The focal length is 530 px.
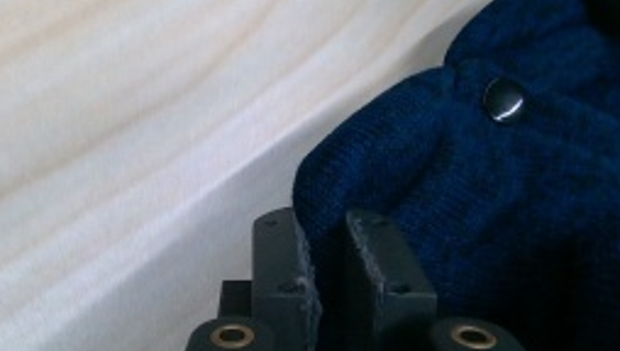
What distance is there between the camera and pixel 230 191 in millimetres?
140

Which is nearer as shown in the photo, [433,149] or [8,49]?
[433,149]

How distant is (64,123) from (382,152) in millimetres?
85

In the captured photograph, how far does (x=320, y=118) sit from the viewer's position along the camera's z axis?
0.160 m

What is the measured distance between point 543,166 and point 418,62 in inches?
2.96

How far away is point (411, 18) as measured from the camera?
0.192 m

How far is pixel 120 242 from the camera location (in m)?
0.125

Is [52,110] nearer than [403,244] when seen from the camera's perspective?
No

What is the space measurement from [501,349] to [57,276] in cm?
9.7

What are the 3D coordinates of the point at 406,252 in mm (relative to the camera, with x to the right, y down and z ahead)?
(15, 12, 86)

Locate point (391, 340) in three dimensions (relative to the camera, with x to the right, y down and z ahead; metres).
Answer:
(0.012, 0.024, 0.075)

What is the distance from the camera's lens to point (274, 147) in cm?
15.0

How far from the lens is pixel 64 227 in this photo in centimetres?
12.3

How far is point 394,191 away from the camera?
0.109 m

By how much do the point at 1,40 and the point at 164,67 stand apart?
1.77 inches

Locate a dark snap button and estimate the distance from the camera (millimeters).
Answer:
(504, 101), 124 millimeters

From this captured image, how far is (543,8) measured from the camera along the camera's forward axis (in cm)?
16.4

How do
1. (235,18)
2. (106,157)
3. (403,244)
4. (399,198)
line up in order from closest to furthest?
(403,244), (399,198), (106,157), (235,18)
